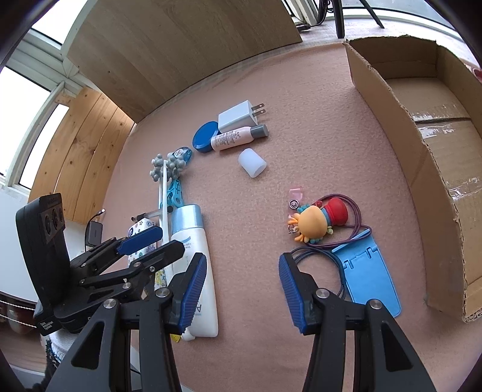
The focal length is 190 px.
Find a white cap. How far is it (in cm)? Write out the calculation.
Pixel: (251, 162)
Endpoints: (244, 169), (258, 155)
Size in the image = sqrt((258 - 244)^2 + (169 - 155)^2) = 20 px
True size: about 2.0 cm
Depth = focal length * true size / size in the image = 190 * 2.0 / 20 = 19.0 cm
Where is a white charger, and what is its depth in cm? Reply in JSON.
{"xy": [241, 115], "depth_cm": 20.4}
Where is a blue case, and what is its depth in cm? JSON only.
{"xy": [369, 279], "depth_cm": 10.8}
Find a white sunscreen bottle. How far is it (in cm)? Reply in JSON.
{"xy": [186, 219], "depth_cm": 19.3}
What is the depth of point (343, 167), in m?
0.15
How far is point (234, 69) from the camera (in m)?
0.30
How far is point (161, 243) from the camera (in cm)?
24.4
